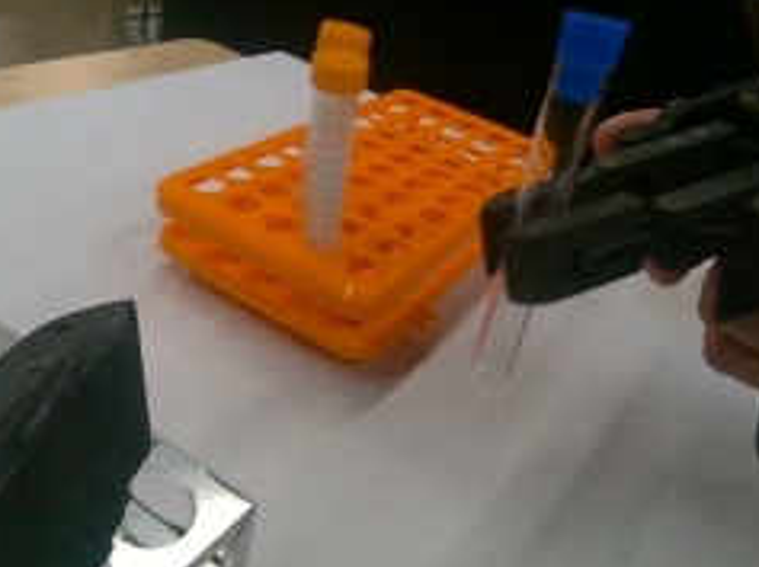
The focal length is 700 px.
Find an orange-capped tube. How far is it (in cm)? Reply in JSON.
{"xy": [341, 68], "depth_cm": 24.8}
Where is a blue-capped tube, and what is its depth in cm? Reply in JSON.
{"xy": [590, 40], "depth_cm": 17.2}
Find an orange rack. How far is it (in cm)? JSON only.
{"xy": [440, 158], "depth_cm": 40.4}
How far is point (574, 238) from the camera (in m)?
0.186
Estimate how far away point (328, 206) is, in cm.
28.3
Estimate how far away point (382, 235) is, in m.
0.321
